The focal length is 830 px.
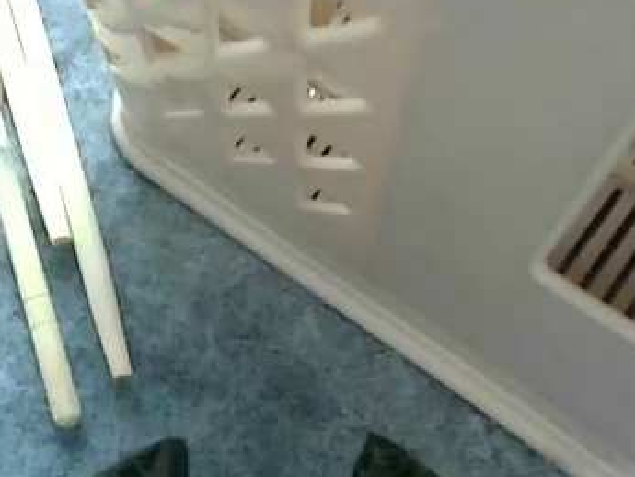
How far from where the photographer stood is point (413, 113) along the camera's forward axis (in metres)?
0.104

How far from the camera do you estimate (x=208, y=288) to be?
171mm

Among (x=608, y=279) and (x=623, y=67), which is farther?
(x=608, y=279)

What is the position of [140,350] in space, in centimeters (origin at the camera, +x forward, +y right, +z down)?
(16.4, -3.6, 2.3)

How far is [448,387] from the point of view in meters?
0.165

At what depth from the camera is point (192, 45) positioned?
127mm

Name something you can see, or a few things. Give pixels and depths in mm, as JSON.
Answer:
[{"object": "basket", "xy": [404, 140], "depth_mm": 110}]

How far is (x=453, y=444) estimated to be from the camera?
0.525ft

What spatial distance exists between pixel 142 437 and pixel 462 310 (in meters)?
0.066

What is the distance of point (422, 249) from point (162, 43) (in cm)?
5.4

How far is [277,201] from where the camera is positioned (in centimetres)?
15.5

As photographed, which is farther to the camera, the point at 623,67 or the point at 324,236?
the point at 324,236

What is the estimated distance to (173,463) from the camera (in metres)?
0.120

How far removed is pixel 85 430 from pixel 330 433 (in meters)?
0.048

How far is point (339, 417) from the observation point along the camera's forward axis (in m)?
0.161

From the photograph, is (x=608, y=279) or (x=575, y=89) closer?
(x=575, y=89)

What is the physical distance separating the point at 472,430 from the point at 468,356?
15mm

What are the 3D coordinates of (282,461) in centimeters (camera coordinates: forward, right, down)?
(15.7, -0.7, 4.3)
